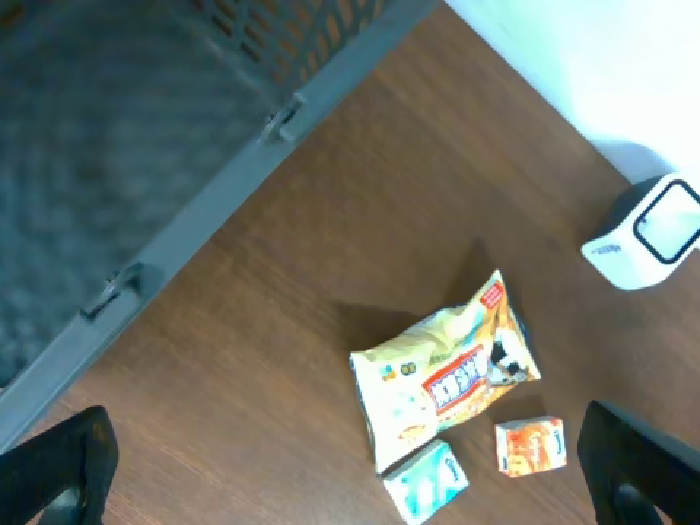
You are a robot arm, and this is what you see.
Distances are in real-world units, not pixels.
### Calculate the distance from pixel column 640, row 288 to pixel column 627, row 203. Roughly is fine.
12 centimeters.

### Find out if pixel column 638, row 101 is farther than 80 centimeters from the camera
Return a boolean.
False

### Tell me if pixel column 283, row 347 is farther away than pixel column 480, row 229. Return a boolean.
False

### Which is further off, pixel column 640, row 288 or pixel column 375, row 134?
Pixel column 640, row 288.

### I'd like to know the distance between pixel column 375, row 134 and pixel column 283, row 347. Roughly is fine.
26 centimeters.

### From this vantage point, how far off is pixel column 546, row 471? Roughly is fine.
54 centimeters.

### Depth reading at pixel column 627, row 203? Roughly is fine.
58 centimeters.

